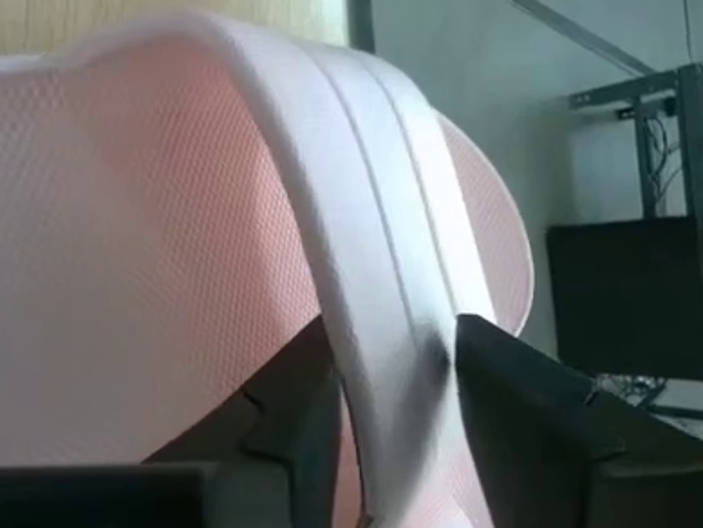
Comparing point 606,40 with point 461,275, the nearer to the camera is point 461,275.
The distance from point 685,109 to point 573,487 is 266 cm.
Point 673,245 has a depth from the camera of 204 cm.
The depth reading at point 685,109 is 229 cm.
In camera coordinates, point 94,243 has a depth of 12 cm.
